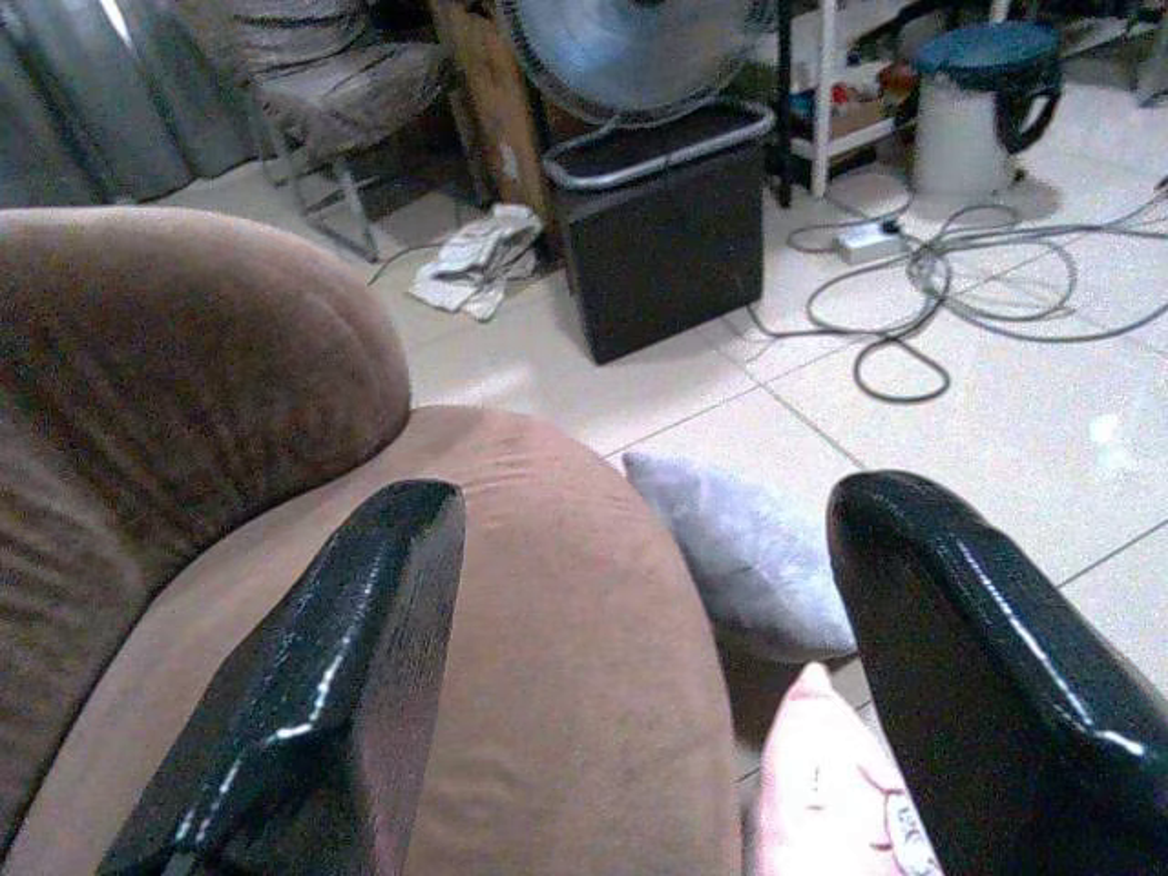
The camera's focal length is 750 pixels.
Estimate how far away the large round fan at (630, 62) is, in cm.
128.1
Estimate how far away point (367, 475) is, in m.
0.75
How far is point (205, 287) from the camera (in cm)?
64.4
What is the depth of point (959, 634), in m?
0.07
